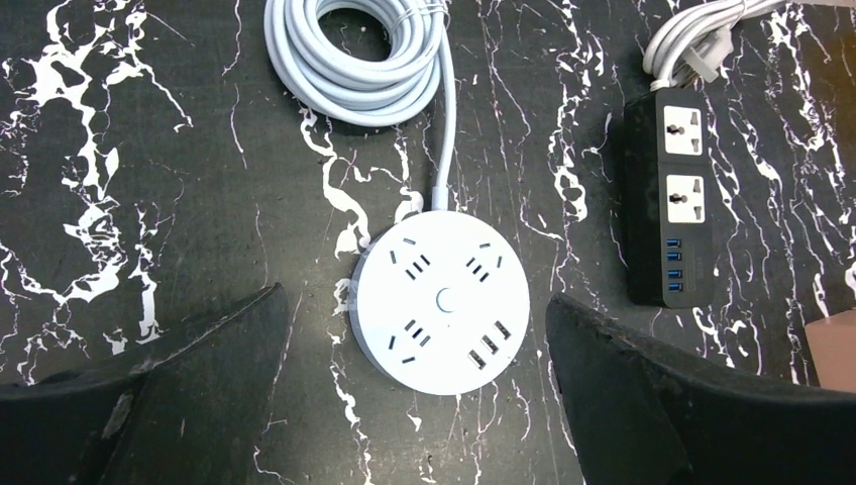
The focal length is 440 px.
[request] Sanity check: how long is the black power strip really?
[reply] 15.4 cm
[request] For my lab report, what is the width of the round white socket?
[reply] 10.7 cm
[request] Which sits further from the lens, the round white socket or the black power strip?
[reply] the black power strip
